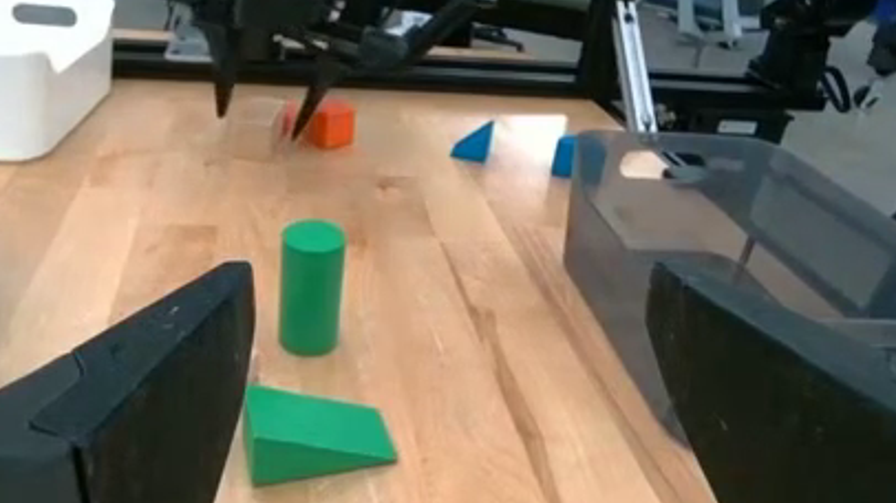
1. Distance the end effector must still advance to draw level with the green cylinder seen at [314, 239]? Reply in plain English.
The forward offset of the green cylinder seen at [314, 239] from the gripper's fingertips along the tool axis is 20.3 centimetres.
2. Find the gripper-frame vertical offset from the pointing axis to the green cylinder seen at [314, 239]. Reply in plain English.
The up/down move of the end effector in its own frame that lines it up with the green cylinder seen at [314, 239] is 8.2 centimetres down.
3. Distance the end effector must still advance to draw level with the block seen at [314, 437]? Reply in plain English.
The forward offset of the block seen at [314, 437] from the gripper's fingertips along the tool axis is 13.0 centimetres.
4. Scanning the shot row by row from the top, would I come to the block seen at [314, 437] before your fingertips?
No.
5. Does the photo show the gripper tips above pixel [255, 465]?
Yes.
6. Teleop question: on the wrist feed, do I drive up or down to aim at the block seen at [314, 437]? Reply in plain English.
In the wrist camera frame, the gripper points at the block seen at [314, 437] by going down.
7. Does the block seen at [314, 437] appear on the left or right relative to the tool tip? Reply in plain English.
To line up with the block seen at [314, 437], the gripper must shift left.
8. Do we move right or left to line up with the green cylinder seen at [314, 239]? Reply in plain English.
With the gripper as reference, the green cylinder seen at [314, 239] sits to the left.
